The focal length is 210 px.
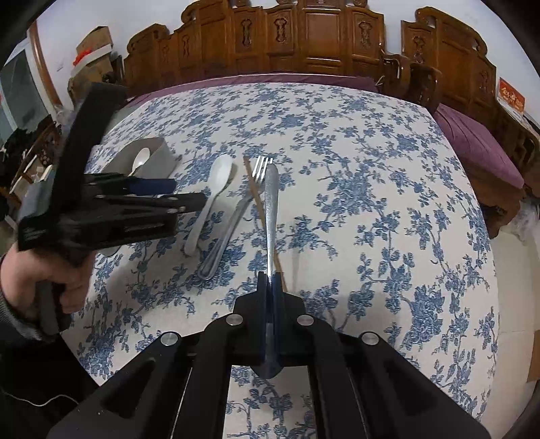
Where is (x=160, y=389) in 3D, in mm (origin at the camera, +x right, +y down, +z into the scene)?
(-32, 48, 41)

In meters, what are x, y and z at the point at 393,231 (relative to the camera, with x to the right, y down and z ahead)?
(0.145, 0.004, 0.211)

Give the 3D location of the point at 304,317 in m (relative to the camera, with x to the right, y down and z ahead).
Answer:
(0.015, 0.037, 0.081)

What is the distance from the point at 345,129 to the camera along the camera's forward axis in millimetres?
341

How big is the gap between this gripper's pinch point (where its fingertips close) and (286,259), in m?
0.08

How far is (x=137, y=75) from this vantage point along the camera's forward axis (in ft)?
3.95

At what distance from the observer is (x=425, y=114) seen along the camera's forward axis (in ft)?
1.27

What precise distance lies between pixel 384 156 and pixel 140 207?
0.34 m

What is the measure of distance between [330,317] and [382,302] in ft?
0.18

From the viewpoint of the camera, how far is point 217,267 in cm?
21.3

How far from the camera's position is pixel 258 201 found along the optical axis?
0.25m

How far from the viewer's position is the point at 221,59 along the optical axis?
101.4cm

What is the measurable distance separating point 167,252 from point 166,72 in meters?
1.72

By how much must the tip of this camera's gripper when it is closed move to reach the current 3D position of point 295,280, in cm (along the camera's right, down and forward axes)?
(2.5, 1.4, 6.8)

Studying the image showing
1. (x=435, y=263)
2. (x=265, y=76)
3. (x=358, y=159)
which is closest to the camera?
(x=435, y=263)

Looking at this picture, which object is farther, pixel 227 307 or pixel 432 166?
pixel 432 166

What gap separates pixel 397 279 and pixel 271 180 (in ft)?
0.52

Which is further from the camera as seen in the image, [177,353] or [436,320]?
[436,320]

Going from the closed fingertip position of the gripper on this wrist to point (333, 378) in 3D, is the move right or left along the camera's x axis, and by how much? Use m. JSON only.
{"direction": "right", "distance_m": 0.019}

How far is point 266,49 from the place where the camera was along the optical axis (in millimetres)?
905

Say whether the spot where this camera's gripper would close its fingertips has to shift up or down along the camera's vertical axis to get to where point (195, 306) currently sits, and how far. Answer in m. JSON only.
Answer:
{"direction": "down", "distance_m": 0.042}

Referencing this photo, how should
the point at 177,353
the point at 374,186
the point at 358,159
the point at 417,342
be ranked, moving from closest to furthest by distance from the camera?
the point at 177,353, the point at 417,342, the point at 374,186, the point at 358,159

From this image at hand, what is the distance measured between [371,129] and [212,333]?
0.42 m

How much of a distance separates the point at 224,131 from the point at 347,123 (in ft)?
0.80

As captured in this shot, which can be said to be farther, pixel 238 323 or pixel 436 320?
pixel 436 320

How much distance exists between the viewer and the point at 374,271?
0.622ft

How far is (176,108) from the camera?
20.59 inches
